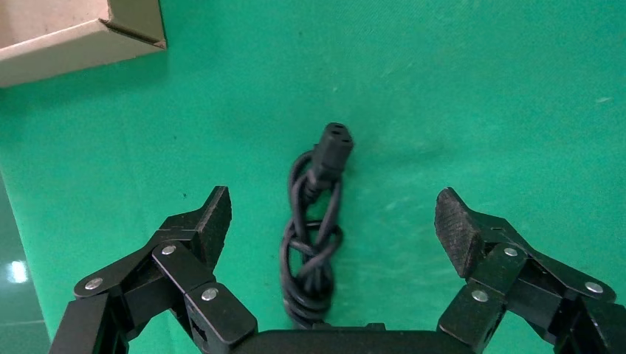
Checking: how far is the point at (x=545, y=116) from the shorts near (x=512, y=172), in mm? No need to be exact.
I can't spot any shorts.
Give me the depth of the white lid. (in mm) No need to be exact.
There isn't a white lid in this view.
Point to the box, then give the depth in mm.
(x=111, y=30), 194mm
